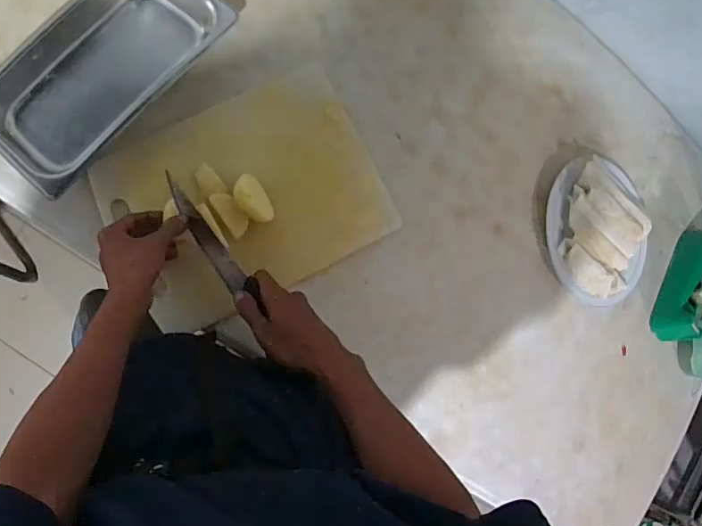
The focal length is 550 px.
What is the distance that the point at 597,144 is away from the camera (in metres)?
0.862

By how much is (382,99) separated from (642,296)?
569mm

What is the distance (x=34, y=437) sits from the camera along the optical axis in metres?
0.345

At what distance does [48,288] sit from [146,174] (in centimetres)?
85.5

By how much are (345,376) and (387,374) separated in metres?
0.213

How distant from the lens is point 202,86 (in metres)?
0.642

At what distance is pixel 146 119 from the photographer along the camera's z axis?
0.617 metres

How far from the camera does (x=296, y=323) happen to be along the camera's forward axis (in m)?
0.566

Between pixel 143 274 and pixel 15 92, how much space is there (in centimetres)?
31.2

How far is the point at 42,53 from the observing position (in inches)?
22.74

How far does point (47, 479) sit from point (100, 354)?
0.127 metres

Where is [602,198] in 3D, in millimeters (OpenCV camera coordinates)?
(395, -94, 780)

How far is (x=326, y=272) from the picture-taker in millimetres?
697

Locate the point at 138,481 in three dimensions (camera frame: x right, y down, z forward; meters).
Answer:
(-0.152, 0.167, 0.368)

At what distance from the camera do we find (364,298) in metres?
0.713

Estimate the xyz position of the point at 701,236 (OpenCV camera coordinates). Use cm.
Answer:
(70.3, -4.9, 91.6)

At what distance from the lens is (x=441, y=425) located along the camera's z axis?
73.8 centimetres
